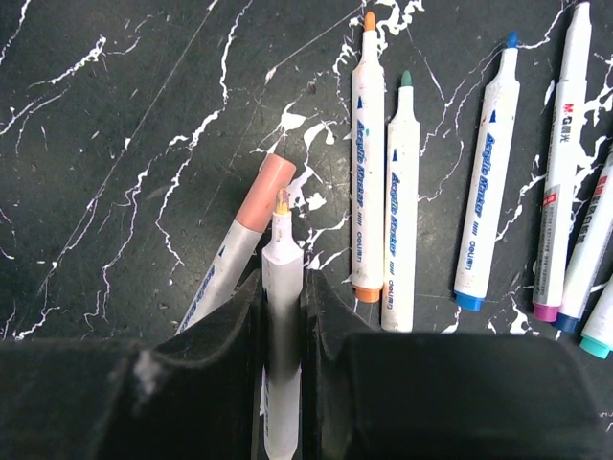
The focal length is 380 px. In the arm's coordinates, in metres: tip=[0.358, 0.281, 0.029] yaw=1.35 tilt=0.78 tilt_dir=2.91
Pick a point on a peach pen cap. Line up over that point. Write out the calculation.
Peach pen cap: at (275, 174)
Spot straight below the gripper: (286, 276)
Offset right in the image ≈ -0.005 m
Offset up in the image ≈ 0.040 m
Image right, in the arm's axes = (cos(yaw), sin(yaw)) = (cos(1.35), sin(1.35)) = (0.219, 0.976)
Image up, in the arm's axes = (-sin(yaw), cos(yaw)) = (-0.976, 0.219)
Move = offset right × image right + offset up × image up = -0.005 × (0.219, 0.976) + 0.040 × (-0.976, 0.219) = (-0.040, 0.004) m
Goal = tip + move = (0.358, 0.281) + (-0.040, 0.004) = (0.318, 0.285) m
Length of the move = √((-0.040)² + 0.004²) = 0.040 m
Lined up to begin with (within 0.02 m)? 0.040 ≥ 0.02, so no
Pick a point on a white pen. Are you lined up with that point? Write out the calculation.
White pen: at (565, 139)
Spot straight below the gripper: (286, 276)
Offset right in the image ≈ 0.111 m
Offset up in the image ≈ 0.056 m
Image right, in the arm's axes = (cos(yaw), sin(yaw)) = (cos(1.35), sin(1.35)) = (0.219, 0.976)
Image up, in the arm's axes = (-sin(yaw), cos(yaw)) = (-0.976, 0.219)
Move = offset right × image right + offset up × image up = 0.111 × (0.219, 0.976) + 0.056 × (-0.976, 0.219) = (-0.030, 0.121) m
Goal = tip + move = (0.358, 0.281) + (-0.030, 0.121) = (0.328, 0.402) m
Length of the move = √((-0.030)² + 0.121²) = 0.125 m
Lined up (within 0.02 m)? 0.125 ≥ 0.02, so no
